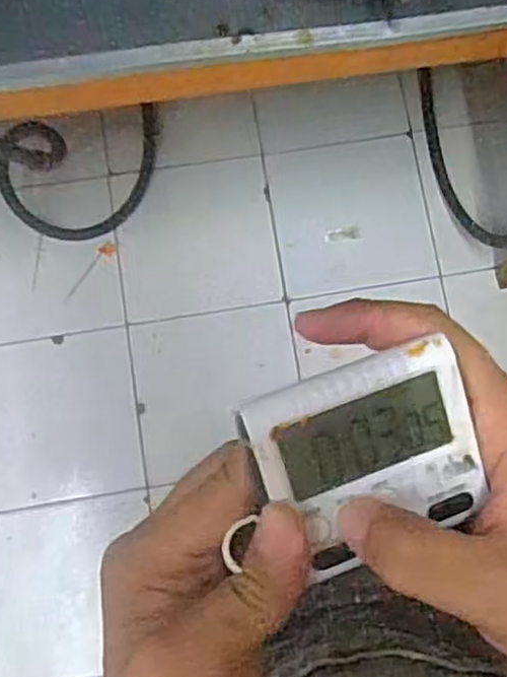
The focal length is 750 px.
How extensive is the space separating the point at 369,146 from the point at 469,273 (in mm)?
319

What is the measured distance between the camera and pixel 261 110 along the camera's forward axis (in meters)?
1.427

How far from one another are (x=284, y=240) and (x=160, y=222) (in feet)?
0.782

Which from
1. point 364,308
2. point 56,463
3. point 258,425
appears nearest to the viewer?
point 258,425

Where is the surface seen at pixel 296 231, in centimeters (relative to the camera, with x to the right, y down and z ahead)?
(8.4, -20.6, 143.2)

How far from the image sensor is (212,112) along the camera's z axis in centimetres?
142.2

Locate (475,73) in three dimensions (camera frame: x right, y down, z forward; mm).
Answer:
(421, -503, 1381)

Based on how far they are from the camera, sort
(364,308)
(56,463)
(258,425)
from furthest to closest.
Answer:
(56,463) → (364,308) → (258,425)

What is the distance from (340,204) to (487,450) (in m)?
1.241

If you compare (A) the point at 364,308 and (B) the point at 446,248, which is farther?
(B) the point at 446,248

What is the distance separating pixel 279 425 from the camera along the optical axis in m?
0.223

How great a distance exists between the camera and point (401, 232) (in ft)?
4.698

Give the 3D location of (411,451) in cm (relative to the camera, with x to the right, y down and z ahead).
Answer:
(5.0, 3.6, 23.6)

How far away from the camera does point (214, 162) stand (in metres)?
1.446

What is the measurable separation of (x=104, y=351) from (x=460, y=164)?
30.63 inches

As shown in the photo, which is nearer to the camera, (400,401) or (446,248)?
(400,401)

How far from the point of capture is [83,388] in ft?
4.584

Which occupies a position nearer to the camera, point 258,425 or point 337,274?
point 258,425

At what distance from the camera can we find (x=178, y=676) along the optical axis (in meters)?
0.226

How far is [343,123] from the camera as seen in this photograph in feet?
4.749

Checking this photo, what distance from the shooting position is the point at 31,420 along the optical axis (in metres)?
1.388

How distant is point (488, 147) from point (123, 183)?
71.5 centimetres

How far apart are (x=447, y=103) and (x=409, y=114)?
77mm
